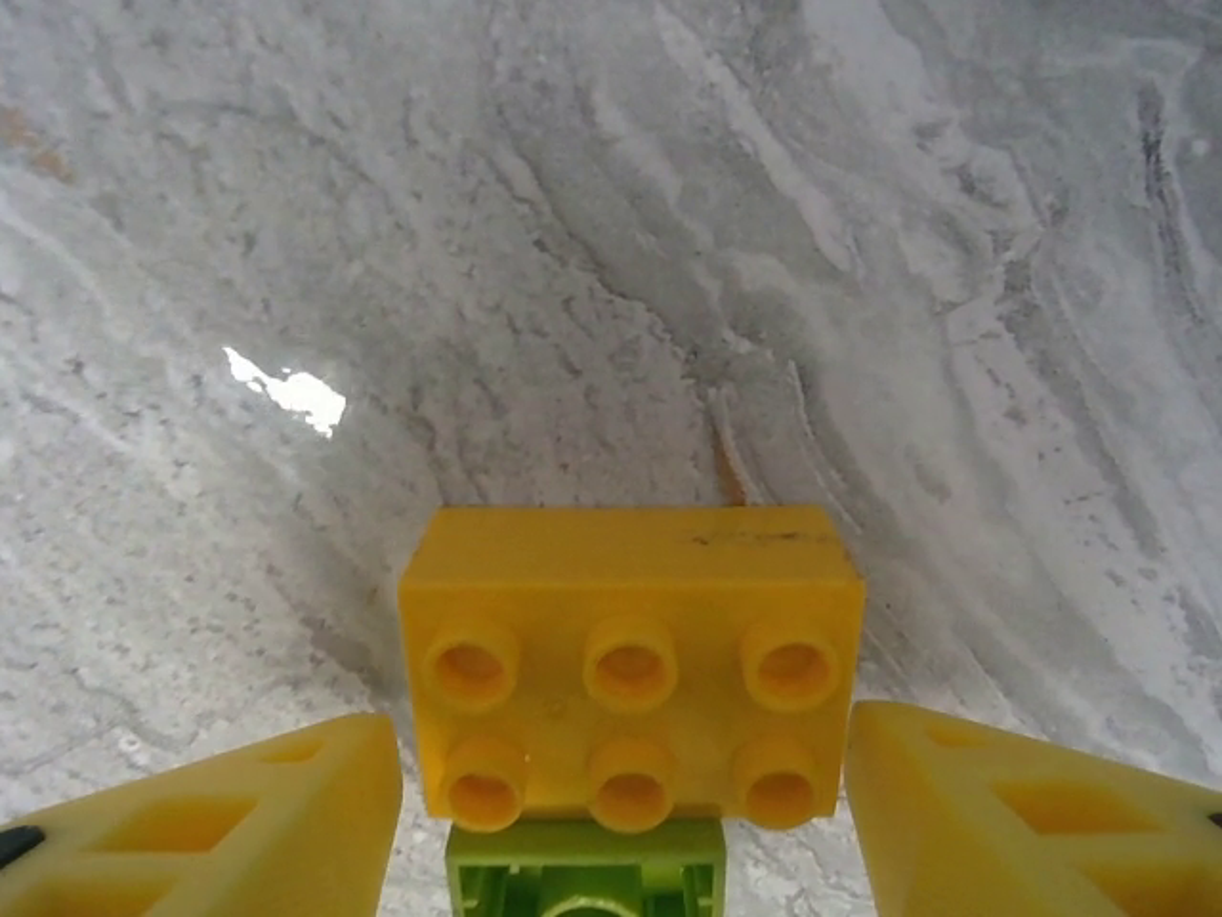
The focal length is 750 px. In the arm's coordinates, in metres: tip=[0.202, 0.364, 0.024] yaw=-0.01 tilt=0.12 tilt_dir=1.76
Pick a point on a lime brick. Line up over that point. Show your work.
Lime brick: at (585, 875)
Where the gripper would land: (622, 741)
Gap right in the image ≈ -0.005 m
Gap up in the image ≈ -0.011 m
Image right, in the arm's axes = (cos(yaw), sin(yaw)) = (cos(-0.01), sin(-0.01)) = (1.000, -0.010)
Image up, in the arm's axes = (-sin(yaw), cos(yaw)) = (0.010, 1.000)
Move = gap right * image right + gap up * image up = -0.005 * (1.000, -0.010) + (-0.011) * (0.010, 1.000) = (-0.005, -0.011) m
New position = tip + move = (0.202, 0.364) + (-0.005, -0.011) = (0.197, 0.353) m
Distance to move = sqrt((-0.005)^2 + (-0.011)^2) = 0.012 m
Lined up before the move (within 0.02 m)? 0.012 < 0.02, so yes
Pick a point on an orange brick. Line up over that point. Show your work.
Orange brick: at (627, 612)
Where the gripper would land: (622, 741)
Gap right in the image ≈ 0.001 m
Gap up in the image ≈ 0.025 m
Image right, in the arm's axes = (cos(yaw), sin(yaw)) = (cos(-0.01), sin(-0.01)) = (1.000, -0.010)
Image up, in the arm's axes = (-sin(yaw), cos(yaw)) = (0.010, 1.000)
Move = gap right * image right + gap up * image up = 0.001 * (1.000, -0.010) + 0.025 * (0.010, 1.000) = (0.001, 0.025) m
New position = tip + move = (0.202, 0.364) + (0.001, 0.025) = (0.203, 0.389) m
Distance to move = sqrt(0.001^2 + 0.025^2) = 0.025 m
Lined up before the move (within 0.02 m)? 0.025 >= 0.02, so no
